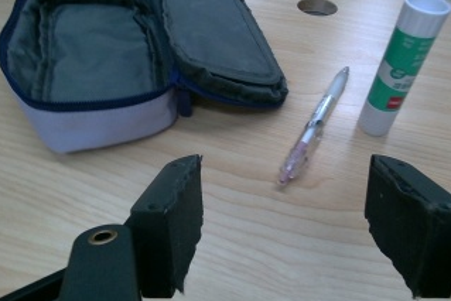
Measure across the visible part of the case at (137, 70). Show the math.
Physical size ≈ 20.5 cm
Edge pixels: (3, 70), (280, 70)
Size in pixels = 280 − 3 = 277 px
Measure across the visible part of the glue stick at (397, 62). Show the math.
Physical size ≈ 2.3 cm
Edge pixels: (385, 56), (418, 73)
Size in pixels = √((418 − 385)² + (73 − 56)²) = 37 px
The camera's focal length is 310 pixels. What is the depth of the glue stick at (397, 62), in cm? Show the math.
Distance from the camera = focal length × physical size / size in pixels = 310 × 2.3 / 37 = 19.3 cm
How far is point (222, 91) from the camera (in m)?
0.21
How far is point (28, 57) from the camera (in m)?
0.25
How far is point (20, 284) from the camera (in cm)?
16.1
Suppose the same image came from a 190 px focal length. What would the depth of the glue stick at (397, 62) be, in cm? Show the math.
Distance from the camera = focal length × physical size / size in pixels = 190 × 2.3 / 37 = 11.8 cm
